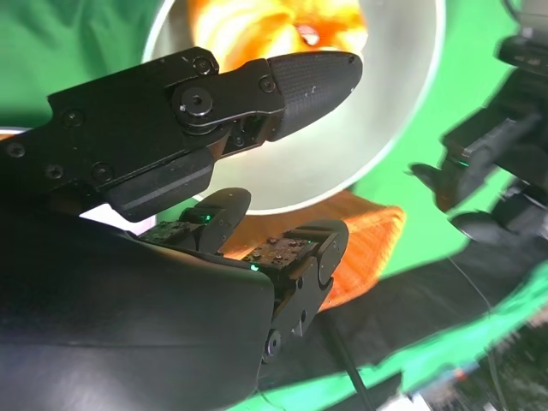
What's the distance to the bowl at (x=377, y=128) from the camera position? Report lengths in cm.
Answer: 28.8 centimetres
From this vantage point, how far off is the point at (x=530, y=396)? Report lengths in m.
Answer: 3.395 metres
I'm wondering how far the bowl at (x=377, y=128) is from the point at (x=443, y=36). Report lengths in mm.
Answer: 141 millimetres
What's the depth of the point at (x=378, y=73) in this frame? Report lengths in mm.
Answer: 274 millimetres
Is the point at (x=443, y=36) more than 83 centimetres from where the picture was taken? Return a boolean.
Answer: False
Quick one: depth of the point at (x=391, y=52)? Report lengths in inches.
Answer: 10.1 inches
